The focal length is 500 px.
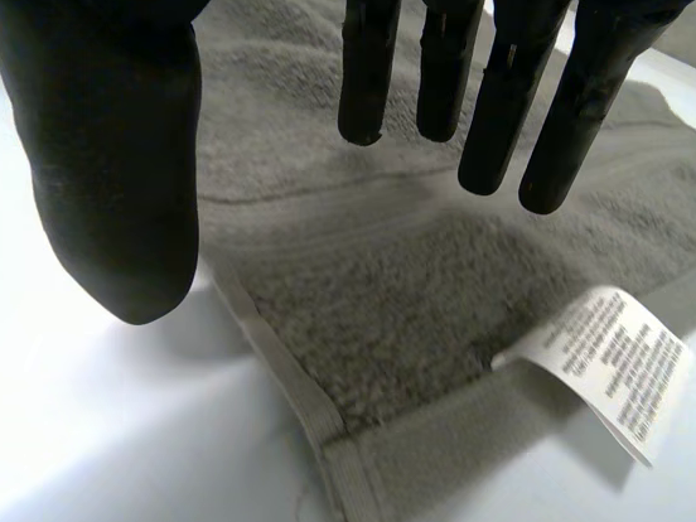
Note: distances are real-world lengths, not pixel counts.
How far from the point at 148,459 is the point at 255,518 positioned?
0.028 m

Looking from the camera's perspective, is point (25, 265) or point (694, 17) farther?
point (694, 17)

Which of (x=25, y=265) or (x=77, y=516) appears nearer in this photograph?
(x=77, y=516)

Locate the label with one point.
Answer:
(612, 361)

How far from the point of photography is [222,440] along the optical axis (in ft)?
0.389

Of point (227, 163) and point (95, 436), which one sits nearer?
point (95, 436)

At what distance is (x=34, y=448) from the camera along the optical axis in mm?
111

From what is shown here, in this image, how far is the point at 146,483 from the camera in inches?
4.33

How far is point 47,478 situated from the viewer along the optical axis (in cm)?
10.7

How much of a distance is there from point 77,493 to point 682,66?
29.97 inches

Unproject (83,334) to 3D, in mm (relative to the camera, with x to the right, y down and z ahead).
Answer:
(-69, 19, 131)

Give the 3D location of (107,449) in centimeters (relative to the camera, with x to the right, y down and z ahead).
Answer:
(-5.5, 4.3, 11.3)

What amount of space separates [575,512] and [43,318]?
0.145m

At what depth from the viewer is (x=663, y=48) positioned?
64.3 centimetres

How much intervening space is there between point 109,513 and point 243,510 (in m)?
0.028

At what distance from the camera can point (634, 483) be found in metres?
0.127

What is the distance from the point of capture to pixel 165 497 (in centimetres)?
10.9

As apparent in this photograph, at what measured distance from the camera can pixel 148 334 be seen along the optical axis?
13.4 cm
